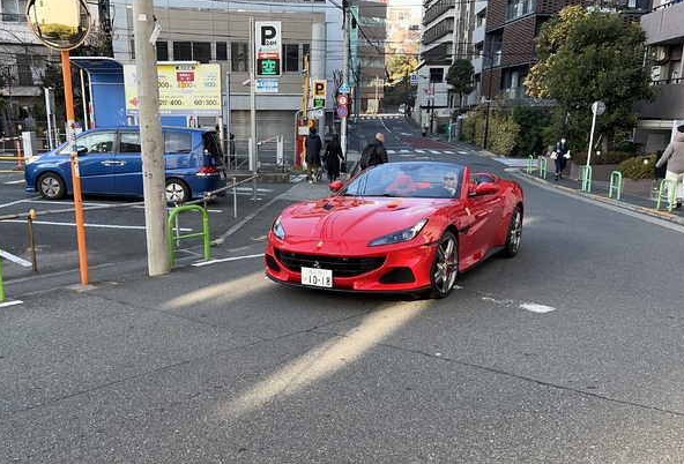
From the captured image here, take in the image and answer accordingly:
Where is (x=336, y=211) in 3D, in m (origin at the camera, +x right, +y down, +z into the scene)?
(-0.05, -0.21, 5.86)

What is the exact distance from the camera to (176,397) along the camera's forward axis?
3.60 m

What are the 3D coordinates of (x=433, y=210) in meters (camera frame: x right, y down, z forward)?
(0.94, -0.22, 5.69)

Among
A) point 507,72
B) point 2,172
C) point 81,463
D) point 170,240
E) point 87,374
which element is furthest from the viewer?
point 507,72

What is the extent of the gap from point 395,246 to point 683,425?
2.68 metres

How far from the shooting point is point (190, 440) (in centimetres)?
308

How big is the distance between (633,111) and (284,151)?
1445cm

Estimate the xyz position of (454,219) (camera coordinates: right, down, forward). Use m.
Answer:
(1.19, -0.13, 5.85)

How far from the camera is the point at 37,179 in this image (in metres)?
13.1

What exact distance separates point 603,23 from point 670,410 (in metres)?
21.5

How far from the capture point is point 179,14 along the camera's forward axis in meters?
38.4

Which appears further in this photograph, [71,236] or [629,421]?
[71,236]

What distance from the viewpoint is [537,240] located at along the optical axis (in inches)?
365

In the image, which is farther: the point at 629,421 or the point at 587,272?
the point at 587,272

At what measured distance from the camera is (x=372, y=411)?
342 centimetres

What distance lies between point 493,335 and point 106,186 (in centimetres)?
1050

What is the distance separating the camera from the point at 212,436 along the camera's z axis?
3.12 metres

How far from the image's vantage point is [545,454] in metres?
2.97

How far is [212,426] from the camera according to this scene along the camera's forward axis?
323 cm

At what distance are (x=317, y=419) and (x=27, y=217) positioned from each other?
4960 millimetres

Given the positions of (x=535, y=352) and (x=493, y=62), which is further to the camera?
(x=493, y=62)

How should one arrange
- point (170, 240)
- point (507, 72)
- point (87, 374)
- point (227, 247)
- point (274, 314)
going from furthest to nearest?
point (507, 72), point (227, 247), point (170, 240), point (274, 314), point (87, 374)

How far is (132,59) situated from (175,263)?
34.4m
